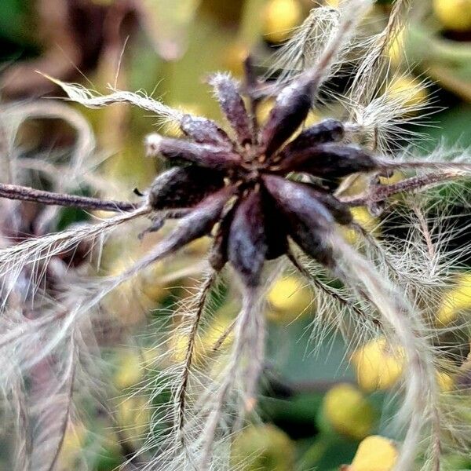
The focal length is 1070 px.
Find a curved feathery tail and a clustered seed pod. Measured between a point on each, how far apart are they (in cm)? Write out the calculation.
Curved feathery tail: at (404, 338), depth ≈ 4.7 cm
Clustered seed pod: at (258, 177), depth ≈ 5.0 cm
Offset across the image ≈ 1.0 cm
Depth offset = 5.0 − 4.7 = 0.3 cm
Straight-line distance = √(offset across the image² + depth offset²) = √(1.0² + 0.3²) = 1.0 cm
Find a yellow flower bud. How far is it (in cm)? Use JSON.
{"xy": [264, 450], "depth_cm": 5.9}
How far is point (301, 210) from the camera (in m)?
0.048
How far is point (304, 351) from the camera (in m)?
0.065
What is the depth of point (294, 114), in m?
0.050
